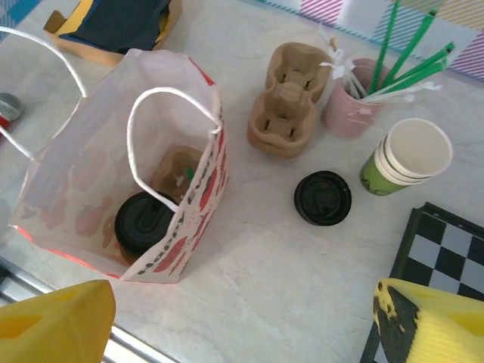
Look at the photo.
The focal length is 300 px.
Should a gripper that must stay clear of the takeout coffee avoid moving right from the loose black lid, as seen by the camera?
no
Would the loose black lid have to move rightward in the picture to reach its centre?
no
